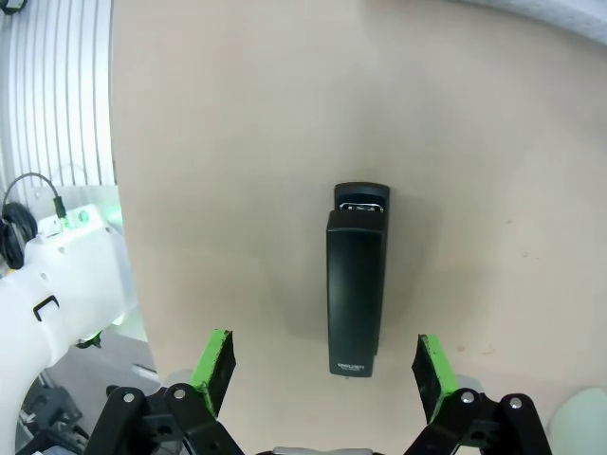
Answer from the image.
Measure the width of the stapler from the image.

It's about 28 mm across.

Please report the distance between the lens and the stapler.

Roughly 166 mm.

